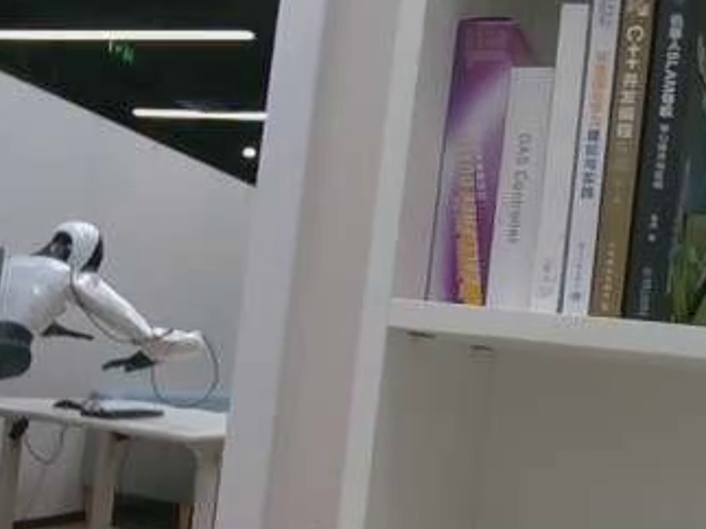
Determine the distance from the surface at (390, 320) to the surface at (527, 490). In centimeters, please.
27 centimeters or so.
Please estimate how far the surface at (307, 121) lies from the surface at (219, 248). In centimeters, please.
About 491 centimeters apart.
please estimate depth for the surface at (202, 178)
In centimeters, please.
About 557 centimeters from the camera.
